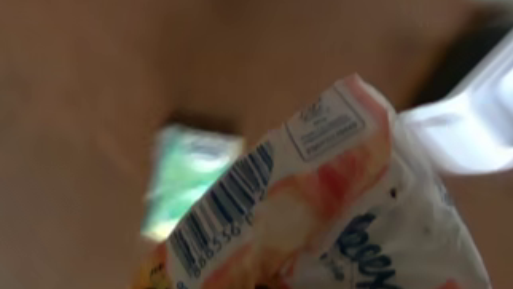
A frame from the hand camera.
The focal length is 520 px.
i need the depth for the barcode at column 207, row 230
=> Roughly 87 millimetres from the viewpoint.
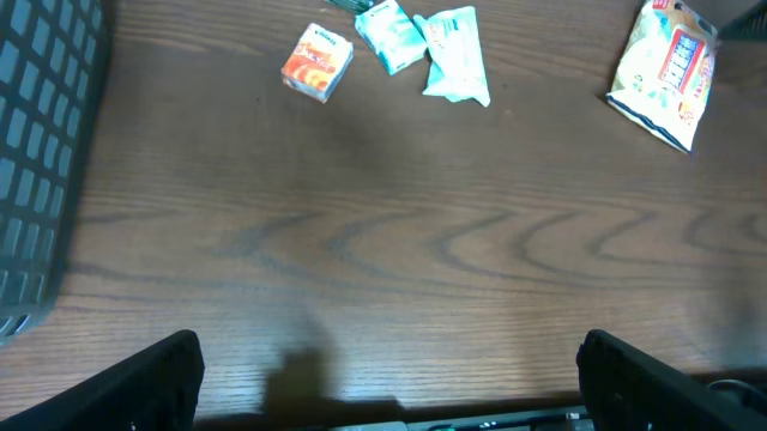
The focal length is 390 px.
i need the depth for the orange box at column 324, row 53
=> Roughly 421 millimetres from the viewpoint.
